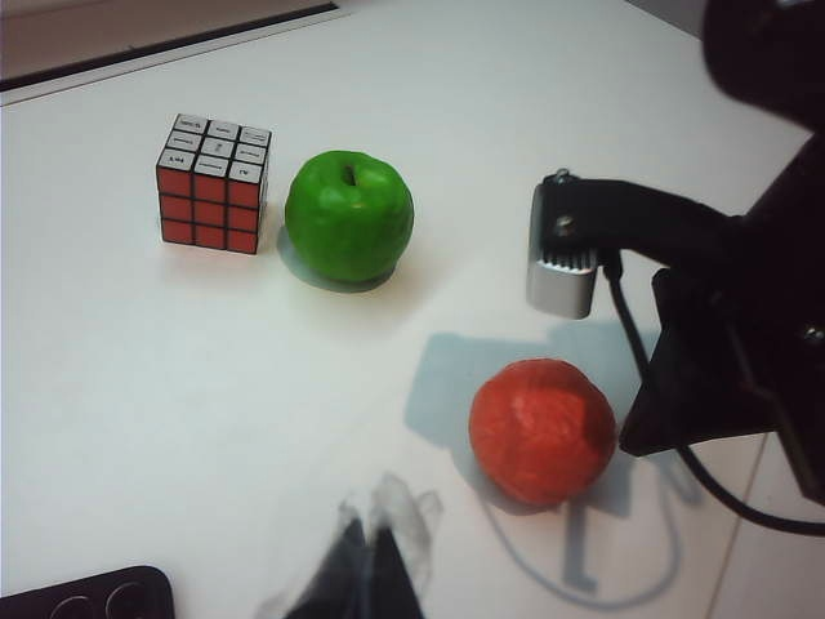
Input: How far are you from the apple at (351, 200)? Measure from the fingertips. (in inches)
Output: 10.5
Input: Is the target, the cube at (213, 161), left or right of where the fingers are?
Output: left
Input: If the gripper moves 30 in in the direction it points, is it still short of the cube at (213, 161), or not?
Output: No
Input: Are my finger tips less than 10 in off from the wrinkled orange-red fruit?
Output: Yes
